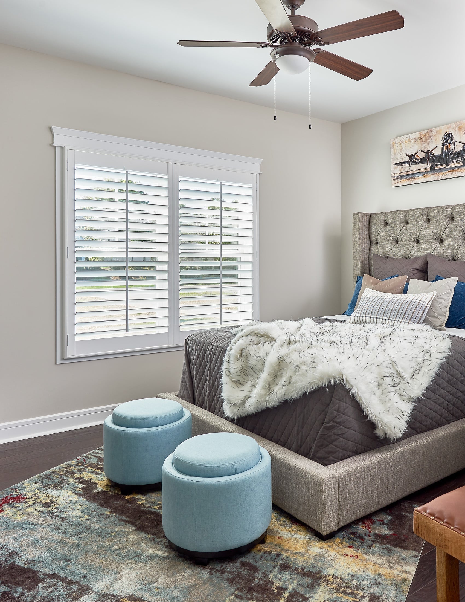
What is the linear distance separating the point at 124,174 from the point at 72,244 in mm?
688

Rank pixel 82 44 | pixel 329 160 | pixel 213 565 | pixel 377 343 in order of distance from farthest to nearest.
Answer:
pixel 329 160 → pixel 82 44 → pixel 377 343 → pixel 213 565

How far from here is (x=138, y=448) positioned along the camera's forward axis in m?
2.11

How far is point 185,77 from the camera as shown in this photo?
3441mm

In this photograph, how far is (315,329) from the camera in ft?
8.28

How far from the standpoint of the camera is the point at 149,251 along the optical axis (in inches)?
137

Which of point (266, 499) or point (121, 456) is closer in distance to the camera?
point (266, 499)

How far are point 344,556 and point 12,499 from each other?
5.14 ft

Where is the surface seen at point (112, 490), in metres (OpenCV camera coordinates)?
(-0.61, 0.96, 2.21)

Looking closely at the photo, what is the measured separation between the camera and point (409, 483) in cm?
205

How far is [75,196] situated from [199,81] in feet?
4.56

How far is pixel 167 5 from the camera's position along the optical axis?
245cm

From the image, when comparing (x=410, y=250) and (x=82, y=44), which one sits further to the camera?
(x=410, y=250)

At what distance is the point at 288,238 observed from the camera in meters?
4.33

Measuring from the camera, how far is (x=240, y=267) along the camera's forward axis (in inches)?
157

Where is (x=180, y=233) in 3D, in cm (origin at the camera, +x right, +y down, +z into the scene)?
(-44, -57, 363)

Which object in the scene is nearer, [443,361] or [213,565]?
[213,565]

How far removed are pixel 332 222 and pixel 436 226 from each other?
1214mm

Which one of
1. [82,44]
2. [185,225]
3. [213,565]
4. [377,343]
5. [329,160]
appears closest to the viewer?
[213,565]

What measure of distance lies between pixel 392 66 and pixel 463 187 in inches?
45.4

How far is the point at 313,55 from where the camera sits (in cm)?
220

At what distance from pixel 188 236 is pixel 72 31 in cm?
163

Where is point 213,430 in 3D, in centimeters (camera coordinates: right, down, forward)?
(-11, 72, 241)
